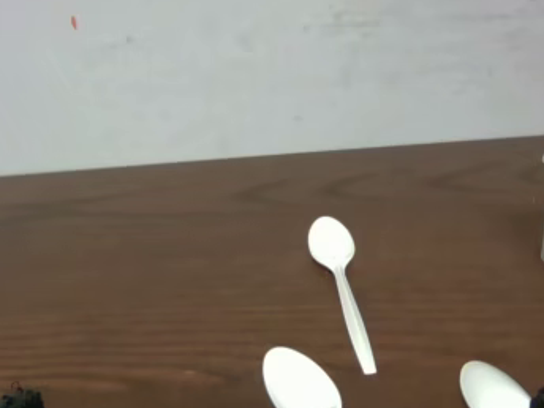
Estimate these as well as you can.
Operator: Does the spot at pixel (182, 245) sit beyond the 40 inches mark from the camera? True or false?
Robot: False
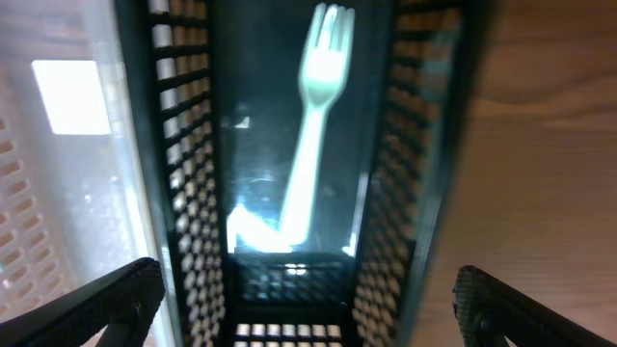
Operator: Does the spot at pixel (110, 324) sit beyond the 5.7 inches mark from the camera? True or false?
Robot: False
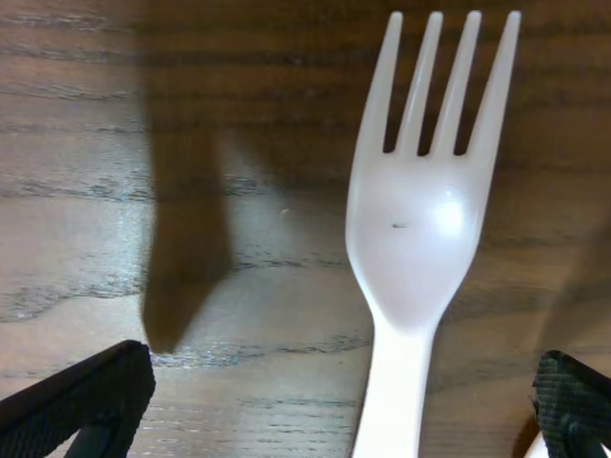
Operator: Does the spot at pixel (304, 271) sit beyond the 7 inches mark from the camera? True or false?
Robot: False
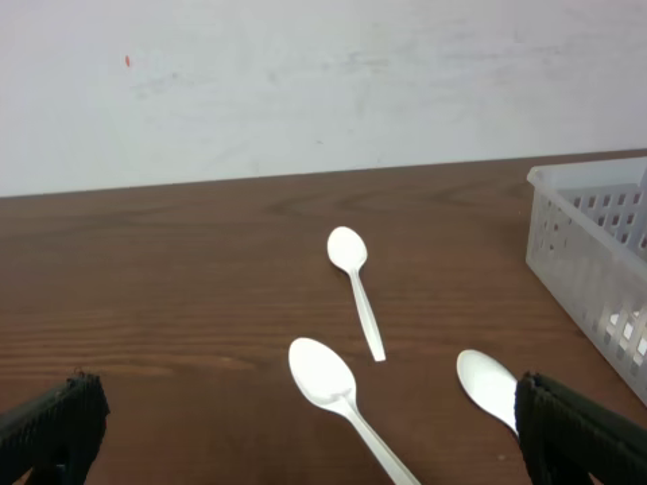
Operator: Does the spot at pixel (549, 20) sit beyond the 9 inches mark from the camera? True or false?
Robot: True
